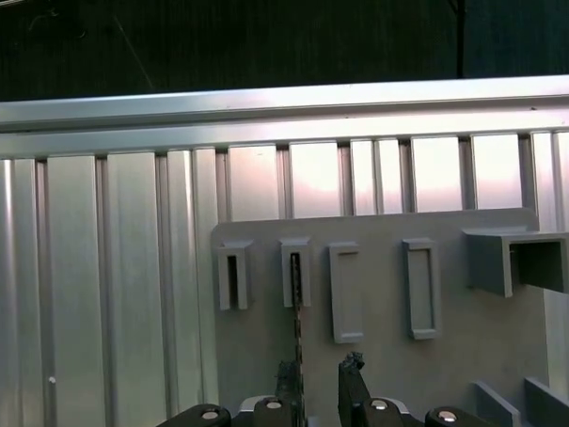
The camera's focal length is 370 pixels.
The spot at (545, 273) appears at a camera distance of 8.3 inches.
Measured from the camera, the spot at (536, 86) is 9.5 inches away.
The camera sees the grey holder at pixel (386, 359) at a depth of 9.2 inches.
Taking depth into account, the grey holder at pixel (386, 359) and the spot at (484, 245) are 3.6 inches apart.
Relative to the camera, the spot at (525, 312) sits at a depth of 9.2 inches.
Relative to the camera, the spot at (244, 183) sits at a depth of 9.5 inches.
